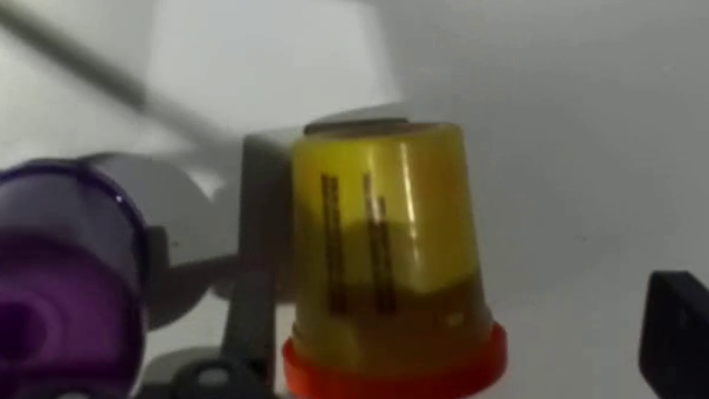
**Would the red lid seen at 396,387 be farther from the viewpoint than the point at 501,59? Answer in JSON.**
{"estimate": false}

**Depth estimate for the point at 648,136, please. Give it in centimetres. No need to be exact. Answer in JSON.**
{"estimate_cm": 23}

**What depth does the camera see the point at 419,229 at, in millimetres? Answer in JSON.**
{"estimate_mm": 176}

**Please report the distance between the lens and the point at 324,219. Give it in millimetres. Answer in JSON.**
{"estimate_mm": 179}

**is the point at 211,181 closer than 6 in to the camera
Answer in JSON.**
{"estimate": false}

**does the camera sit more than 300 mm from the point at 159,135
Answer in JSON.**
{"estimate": false}

